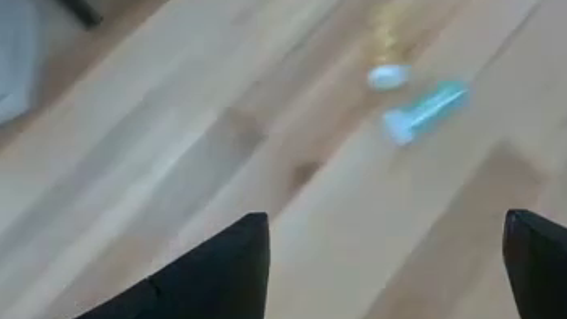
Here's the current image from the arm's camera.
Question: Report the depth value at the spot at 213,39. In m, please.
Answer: 0.407

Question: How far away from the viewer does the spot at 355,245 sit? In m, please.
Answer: 0.367

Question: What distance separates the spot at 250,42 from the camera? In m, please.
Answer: 0.406

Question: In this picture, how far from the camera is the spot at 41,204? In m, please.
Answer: 0.376

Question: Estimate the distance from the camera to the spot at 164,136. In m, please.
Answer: 0.388

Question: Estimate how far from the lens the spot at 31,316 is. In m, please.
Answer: 0.358

